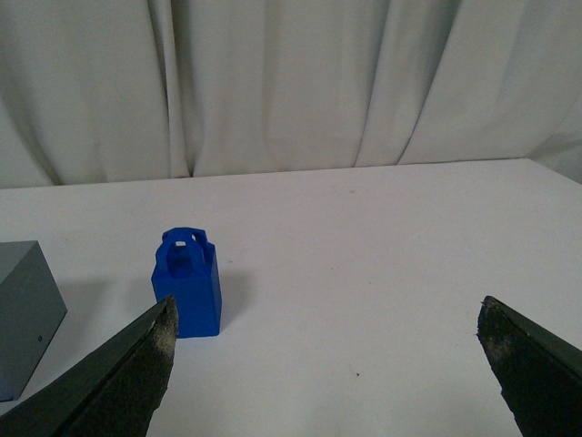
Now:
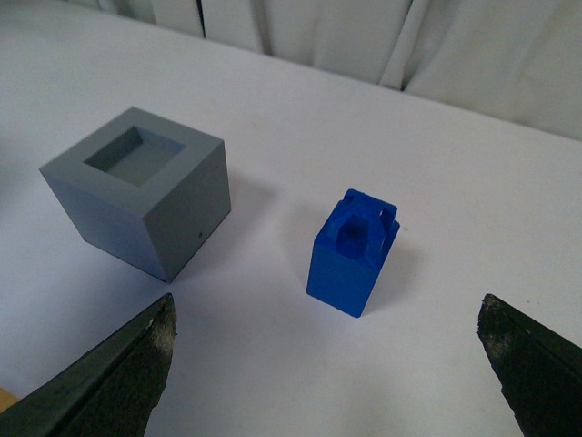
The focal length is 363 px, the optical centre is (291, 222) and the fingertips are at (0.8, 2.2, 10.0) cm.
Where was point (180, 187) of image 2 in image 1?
[2, 287]
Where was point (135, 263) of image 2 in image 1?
out of view
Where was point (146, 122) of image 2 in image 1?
out of view
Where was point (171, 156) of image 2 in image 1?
out of view
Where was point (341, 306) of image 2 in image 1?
[200, 332]
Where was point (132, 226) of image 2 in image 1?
out of view
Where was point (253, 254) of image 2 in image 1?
[104, 334]
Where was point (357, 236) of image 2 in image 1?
[184, 263]
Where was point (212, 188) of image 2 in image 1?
[39, 288]
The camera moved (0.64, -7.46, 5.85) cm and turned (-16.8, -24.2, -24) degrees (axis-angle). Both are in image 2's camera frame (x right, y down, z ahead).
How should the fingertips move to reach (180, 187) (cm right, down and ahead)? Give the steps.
In image 1: (2, 287)
Lens distortion: small
With the camera's turn undone = (2, 287) rotated by (16.8, 24.2, 24) degrees = (210, 105)
Parallax in y = 105 - 187 = -82 px
Pixels from centre = 105 - 222 = -117 px
Depth = (focal length * move down - pixels from centre * move ahead) / parallax = (363 * (-7.46) - (-117) * 5.85) / (-82) = (-2707.98 - (-684.45)) / (-82) = -2023.53 / (-82) = 24.7 cm
Right of the camera = (x - centre x) * depth / focal length = (180 - 291) * 24.7 / 363 = -7.6 cm
Down from the camera = (y - centre y) * depth / focal length = (187 - 222) * 24.7 / 363 = -2.4 cm
From the fingertips = (right, down, depth) - fingertips = (-7.6, -2.4, 24.7) - (0.8, 2.2, 10.0) = (-8.4, -4.6, 14.7) cm
Between the fingers? no
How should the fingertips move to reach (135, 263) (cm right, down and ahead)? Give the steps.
In image 1: out of view, so can't triangulate
Depth by eye ~ 28.4 cm
Right of the camera = (x - centre x) * depth / focal length = (135 - 291) * 28.4 / 363 = -12.2 cm
Down from the camera = (y - centre y) * depth / focal length = (263 - 222) * 28.4 / 363 = 3.2 cm
From the fingertips = (right, down, depth) - fingertips = (-12.2, 3.2, 28.4) - (0.8, 2.2, 10.0) = (-13.0, 1.0, 18.4) cm
Between the fingers? no
